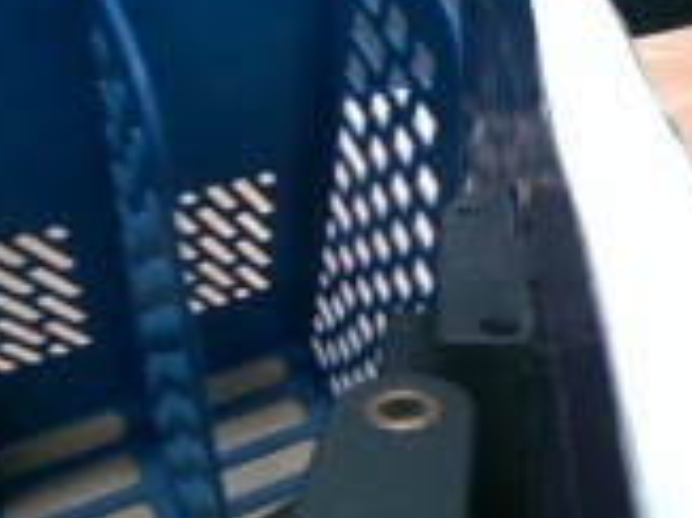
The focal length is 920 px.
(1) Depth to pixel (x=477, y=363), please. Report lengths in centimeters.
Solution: 8.2 cm
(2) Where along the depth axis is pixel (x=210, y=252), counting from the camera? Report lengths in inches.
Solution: 15.7 in
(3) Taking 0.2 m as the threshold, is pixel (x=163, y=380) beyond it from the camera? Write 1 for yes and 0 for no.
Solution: 1
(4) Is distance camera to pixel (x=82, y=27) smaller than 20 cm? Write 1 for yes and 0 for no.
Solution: 0
